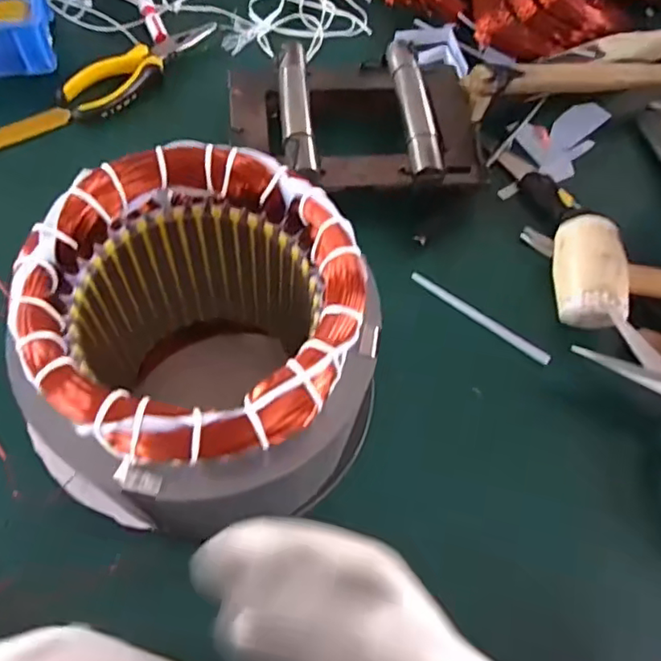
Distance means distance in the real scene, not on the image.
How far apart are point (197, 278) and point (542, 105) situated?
37.8 cm

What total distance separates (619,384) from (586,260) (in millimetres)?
86

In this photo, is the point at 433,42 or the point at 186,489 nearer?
the point at 186,489

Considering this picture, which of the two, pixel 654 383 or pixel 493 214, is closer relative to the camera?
pixel 654 383

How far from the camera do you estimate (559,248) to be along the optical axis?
422 mm

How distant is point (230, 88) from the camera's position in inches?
18.46

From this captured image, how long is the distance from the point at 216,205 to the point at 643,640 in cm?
36.6

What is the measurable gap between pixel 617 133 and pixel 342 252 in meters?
0.45

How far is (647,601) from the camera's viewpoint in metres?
0.39

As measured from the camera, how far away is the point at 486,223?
476 millimetres

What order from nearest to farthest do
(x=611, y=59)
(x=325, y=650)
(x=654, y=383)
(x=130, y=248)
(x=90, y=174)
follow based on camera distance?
(x=325, y=650)
(x=90, y=174)
(x=130, y=248)
(x=654, y=383)
(x=611, y=59)

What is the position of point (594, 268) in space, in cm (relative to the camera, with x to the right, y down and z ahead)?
(17.5, -4.2, 40.1)

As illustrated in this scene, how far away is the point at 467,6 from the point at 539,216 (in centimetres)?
24.4

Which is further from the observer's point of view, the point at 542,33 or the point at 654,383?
the point at 542,33

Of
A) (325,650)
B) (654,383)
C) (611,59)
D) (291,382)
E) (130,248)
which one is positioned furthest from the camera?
(611,59)

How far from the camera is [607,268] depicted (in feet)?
1.31

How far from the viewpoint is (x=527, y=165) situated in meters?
0.49

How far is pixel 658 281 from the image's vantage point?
418mm

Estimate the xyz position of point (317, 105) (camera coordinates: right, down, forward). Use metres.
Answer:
(-0.012, -0.195, 0.491)

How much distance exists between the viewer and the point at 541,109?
52.9 cm

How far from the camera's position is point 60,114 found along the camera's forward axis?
1.552 feet

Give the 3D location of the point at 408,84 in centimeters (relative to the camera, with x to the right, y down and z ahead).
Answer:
(6.2, -19.9, 46.2)
